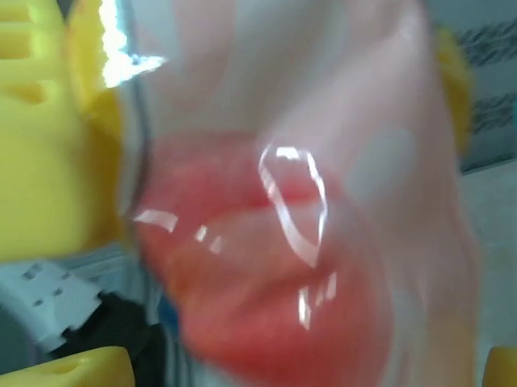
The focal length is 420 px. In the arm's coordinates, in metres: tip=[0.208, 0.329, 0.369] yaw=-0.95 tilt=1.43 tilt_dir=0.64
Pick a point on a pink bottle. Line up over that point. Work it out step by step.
Pink bottle: pixel (285, 270)
Going straight down, the gripper lands at: (309, 367)
Error right in the picture ≈ 0.004 m
Error up in the picture ≈ -0.017 m, ignoring height (the point only appears above the landing spot because of the viewpoint)
Picture right, in the arm's axes = (cos(yaw), sin(yaw)) = (cos(-0.95), sin(-0.95)) = (0.582, -0.813)
Picture up, in the arm's axes = (-sin(yaw), cos(yaw)) = (0.813, 0.582)
Move = error right * picture right + error up * picture up = 0.004 * (0.582, -0.813) + (-0.017) * (0.813, 0.582) = (-0.011, -0.013) m
Goal = tip + move = (0.208, 0.329) + (-0.011, -0.013) = (0.197, 0.316) m
Length of the move = sqrt((-0.011)^2 + (-0.013)^2) = 0.017 m
Lined up to begin with (within 0.02 m)? 0.017 < 0.02, so yes
